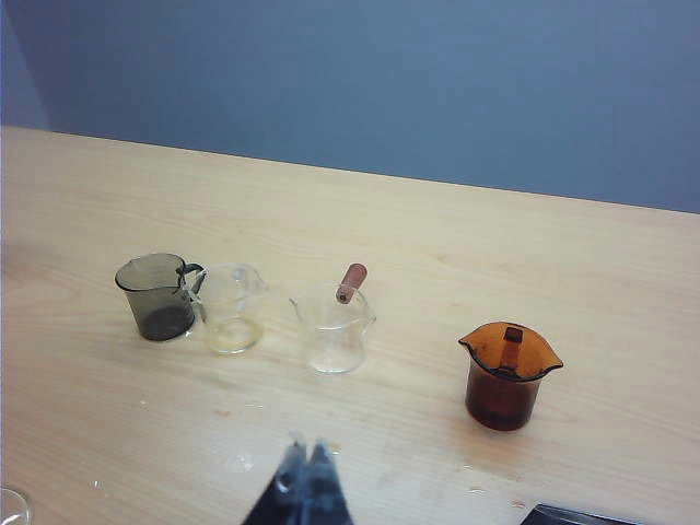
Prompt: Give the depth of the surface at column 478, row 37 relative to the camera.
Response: approx. 80.6 cm

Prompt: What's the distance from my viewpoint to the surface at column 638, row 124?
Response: approx. 80.3 cm

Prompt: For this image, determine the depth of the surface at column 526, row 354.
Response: approx. 38.0 cm

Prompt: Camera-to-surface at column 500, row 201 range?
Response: approx. 67.7 cm

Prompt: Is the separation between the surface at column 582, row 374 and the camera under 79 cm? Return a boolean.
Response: true

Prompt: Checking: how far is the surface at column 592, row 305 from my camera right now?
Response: approx. 49.7 cm

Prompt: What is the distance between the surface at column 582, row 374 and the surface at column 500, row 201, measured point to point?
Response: approx. 30.9 cm

